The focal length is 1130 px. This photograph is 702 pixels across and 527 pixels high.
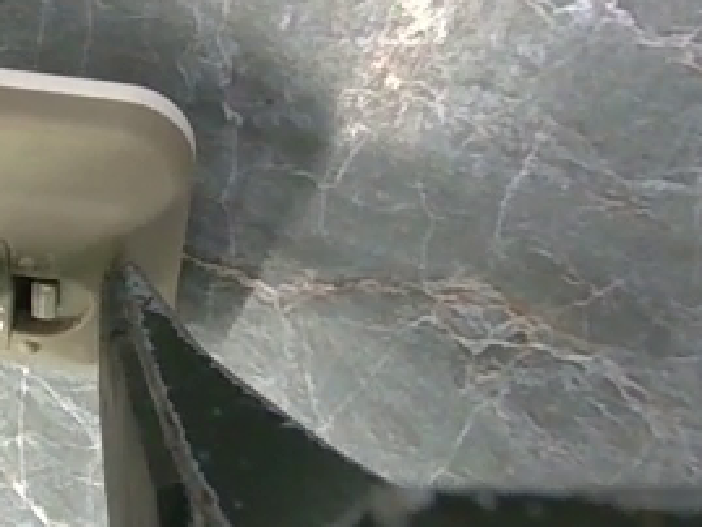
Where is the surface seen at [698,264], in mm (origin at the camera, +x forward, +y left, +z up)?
(142, -38, 0)

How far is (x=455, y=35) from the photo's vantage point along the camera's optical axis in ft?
0.48

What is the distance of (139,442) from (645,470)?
3.08 inches

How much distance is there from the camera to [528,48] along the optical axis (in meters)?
0.14

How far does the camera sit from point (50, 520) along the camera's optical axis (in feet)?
0.66

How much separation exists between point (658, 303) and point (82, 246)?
0.07m

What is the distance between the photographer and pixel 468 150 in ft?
0.49

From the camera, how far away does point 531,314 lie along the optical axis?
15.2 centimetres

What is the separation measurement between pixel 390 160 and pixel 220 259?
0.104 ft

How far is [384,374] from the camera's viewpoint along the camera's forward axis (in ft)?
0.53

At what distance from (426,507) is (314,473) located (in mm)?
48

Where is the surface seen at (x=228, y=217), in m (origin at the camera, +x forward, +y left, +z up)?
(0.168, 0.018, 0.007)

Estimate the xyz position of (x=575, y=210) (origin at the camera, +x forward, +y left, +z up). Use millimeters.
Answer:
(146, -26, 7)

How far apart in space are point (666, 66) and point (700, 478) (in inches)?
1.90

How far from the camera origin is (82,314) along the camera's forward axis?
0.15m

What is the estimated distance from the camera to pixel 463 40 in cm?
14.6

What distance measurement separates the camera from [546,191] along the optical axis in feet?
0.48
